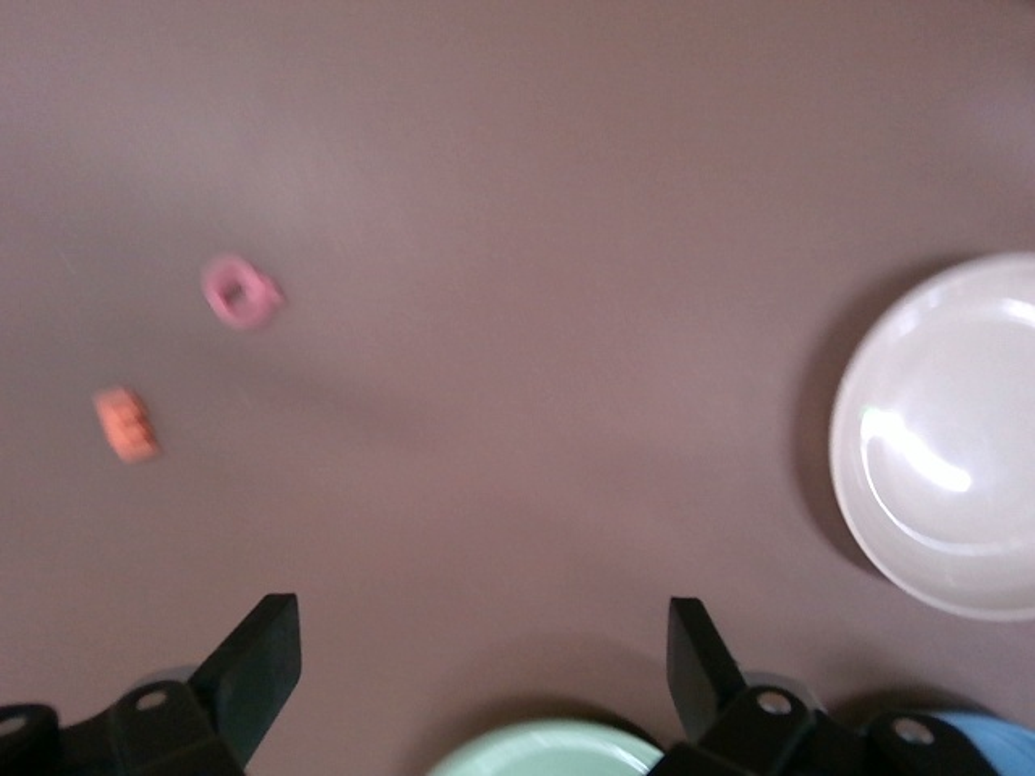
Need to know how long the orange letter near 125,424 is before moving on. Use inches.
1.8 in
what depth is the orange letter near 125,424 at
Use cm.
35.8 cm
